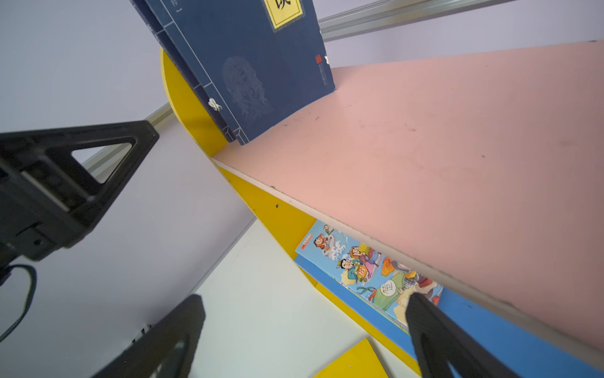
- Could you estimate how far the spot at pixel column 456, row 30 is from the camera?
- 34.6 cm
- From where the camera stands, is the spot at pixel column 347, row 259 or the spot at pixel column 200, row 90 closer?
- The spot at pixel column 200, row 90
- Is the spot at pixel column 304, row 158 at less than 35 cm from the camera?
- Yep
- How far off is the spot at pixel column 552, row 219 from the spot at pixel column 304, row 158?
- 14.6 cm
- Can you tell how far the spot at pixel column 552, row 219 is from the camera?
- 9.1 cm
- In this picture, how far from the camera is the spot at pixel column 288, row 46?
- 21.3 cm
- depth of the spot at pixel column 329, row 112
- 22.6 cm
